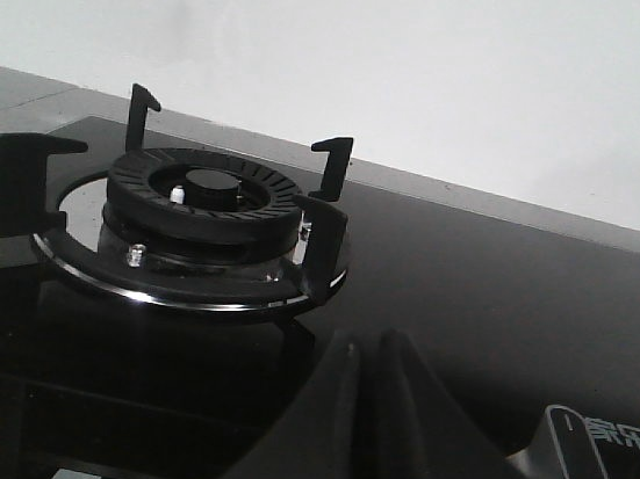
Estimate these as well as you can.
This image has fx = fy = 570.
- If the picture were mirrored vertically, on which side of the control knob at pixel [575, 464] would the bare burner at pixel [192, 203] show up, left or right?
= left
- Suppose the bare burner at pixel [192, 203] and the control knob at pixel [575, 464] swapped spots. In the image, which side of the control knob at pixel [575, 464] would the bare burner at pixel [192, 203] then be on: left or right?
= right
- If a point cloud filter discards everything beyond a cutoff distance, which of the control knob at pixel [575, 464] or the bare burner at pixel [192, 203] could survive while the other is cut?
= the control knob
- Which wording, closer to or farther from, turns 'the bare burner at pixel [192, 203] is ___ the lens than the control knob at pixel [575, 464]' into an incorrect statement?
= closer to
